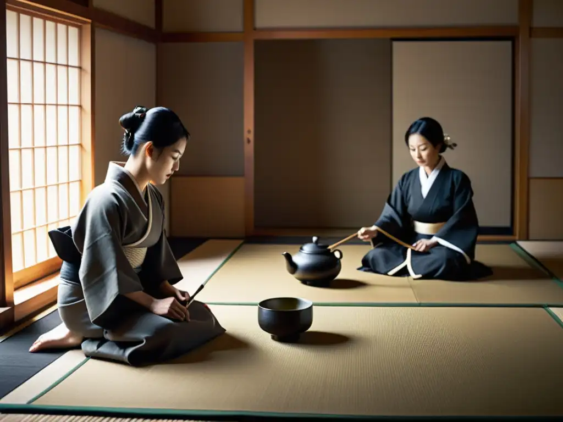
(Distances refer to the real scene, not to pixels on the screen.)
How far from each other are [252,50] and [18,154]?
2899 mm

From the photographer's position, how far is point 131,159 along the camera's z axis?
10.3 feet

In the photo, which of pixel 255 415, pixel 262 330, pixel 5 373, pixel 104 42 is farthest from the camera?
pixel 104 42

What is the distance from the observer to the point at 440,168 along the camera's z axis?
494cm

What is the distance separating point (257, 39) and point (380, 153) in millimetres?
1793

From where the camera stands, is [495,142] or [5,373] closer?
[5,373]

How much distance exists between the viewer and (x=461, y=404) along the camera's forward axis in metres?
2.48

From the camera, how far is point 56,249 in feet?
10.2

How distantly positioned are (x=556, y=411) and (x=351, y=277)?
2386 mm

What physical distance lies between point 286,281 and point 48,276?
152 centimetres

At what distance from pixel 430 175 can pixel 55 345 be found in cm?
283

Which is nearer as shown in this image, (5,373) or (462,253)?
(5,373)

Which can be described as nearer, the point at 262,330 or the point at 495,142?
the point at 262,330

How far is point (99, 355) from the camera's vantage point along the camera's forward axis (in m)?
2.98

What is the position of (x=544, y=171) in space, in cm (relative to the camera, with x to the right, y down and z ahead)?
(238, -36, 653)

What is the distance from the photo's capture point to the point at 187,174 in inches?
273

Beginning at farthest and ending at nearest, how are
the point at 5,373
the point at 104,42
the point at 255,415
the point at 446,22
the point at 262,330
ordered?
the point at 446,22, the point at 104,42, the point at 262,330, the point at 5,373, the point at 255,415

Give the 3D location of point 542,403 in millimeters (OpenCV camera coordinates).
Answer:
(900, 665, 2492)

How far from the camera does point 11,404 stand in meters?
2.48

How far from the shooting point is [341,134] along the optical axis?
7.55 m

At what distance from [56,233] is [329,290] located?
5.93 feet

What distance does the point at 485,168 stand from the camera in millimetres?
6754

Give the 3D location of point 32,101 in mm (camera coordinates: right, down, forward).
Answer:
(-1561, -688, 4535)
